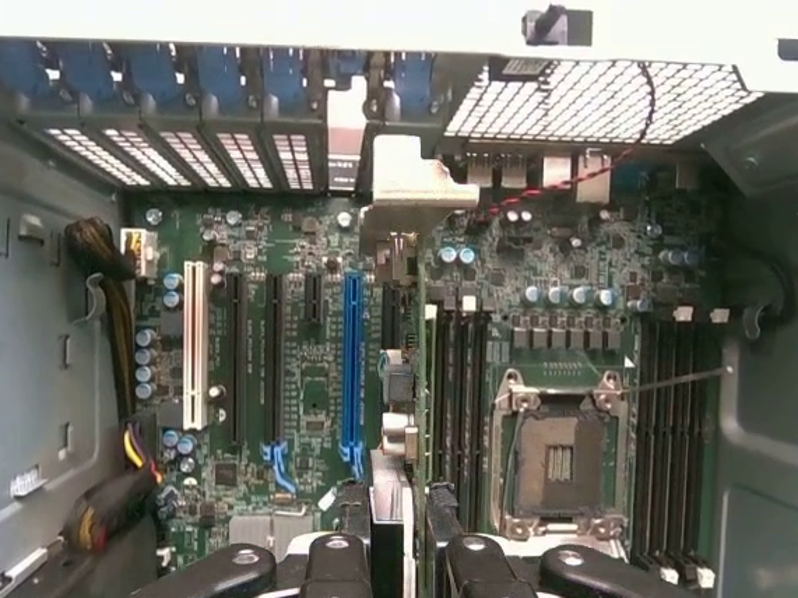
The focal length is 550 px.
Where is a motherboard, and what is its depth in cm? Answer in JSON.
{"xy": [487, 370], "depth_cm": 29.9}
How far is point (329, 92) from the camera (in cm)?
18.4
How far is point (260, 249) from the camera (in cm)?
29.1
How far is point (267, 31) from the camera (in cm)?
14.2
